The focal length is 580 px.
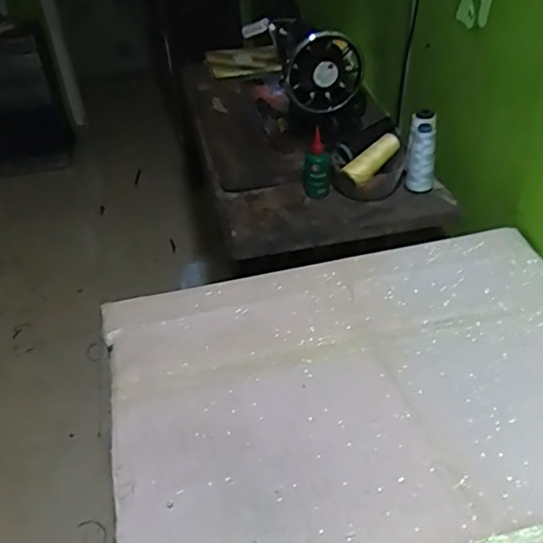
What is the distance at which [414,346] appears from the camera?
69.7 cm

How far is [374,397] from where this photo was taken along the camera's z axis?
64.4 centimetres

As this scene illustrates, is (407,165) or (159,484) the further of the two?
(407,165)

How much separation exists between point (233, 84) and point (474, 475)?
972mm

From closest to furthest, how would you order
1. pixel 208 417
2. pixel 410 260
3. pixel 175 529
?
pixel 175 529 < pixel 208 417 < pixel 410 260

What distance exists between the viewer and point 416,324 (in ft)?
2.37

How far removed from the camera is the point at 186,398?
661mm

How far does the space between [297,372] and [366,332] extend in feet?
0.35

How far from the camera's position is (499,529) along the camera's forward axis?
0.52m

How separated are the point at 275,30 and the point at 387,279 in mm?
597

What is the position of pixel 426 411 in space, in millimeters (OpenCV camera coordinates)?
(167, 151, 622)

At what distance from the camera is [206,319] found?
753 mm

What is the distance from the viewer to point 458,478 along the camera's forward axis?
56.1 cm

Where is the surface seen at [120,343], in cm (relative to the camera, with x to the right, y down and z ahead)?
(-19.1, 9.1, 72.7)

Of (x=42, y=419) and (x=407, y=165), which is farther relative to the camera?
(x=42, y=419)

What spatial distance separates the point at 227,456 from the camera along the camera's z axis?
59.7 cm

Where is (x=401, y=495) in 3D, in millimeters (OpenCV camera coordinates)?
(124, 213, 550)

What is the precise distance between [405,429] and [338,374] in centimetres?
10.4

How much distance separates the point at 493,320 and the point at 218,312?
0.35 m

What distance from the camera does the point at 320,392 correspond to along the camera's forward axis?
65.7 cm

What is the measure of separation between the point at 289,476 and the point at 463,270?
0.38 metres

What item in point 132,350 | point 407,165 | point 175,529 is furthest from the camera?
point 407,165

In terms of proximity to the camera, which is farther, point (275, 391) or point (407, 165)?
point (407, 165)
